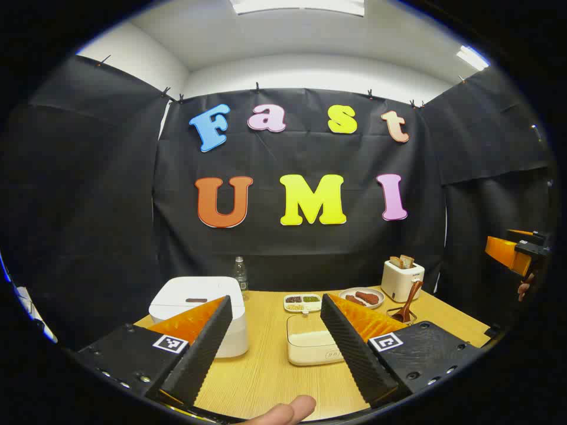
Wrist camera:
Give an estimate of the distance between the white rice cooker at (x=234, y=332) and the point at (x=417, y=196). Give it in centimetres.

107.2cm

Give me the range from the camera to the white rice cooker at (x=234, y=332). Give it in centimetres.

31.0cm

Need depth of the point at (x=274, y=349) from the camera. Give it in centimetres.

37.3cm

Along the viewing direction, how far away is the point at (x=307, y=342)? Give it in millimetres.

397mm

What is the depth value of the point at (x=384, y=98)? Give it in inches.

37.1in

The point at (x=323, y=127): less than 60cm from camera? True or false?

false

